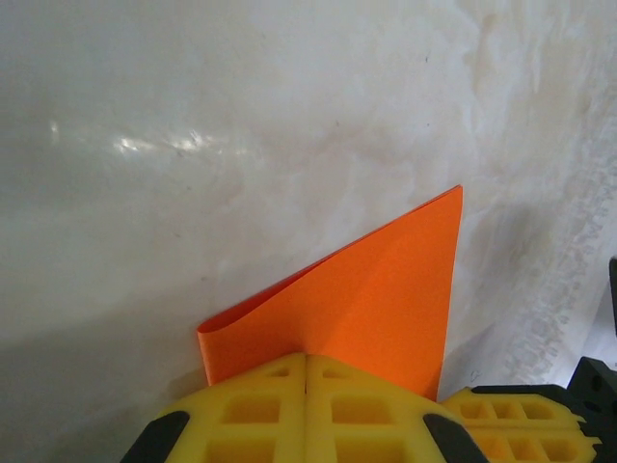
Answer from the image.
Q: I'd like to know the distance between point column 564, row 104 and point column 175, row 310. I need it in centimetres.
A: 19.4 centimetres
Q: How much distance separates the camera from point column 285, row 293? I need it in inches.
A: 3.3 inches
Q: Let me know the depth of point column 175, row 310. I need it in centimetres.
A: 6.6 centimetres
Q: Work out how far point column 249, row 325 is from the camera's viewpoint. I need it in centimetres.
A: 7.8 centimetres
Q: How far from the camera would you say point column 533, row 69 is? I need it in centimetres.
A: 13.9 centimetres
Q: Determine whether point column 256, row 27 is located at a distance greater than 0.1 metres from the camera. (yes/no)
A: No
